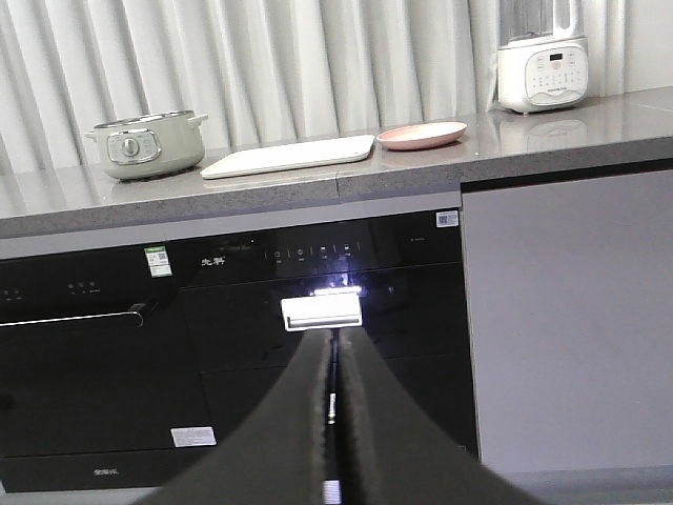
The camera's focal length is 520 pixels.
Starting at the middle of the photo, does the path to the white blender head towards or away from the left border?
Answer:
away from
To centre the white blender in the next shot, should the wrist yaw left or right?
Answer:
right
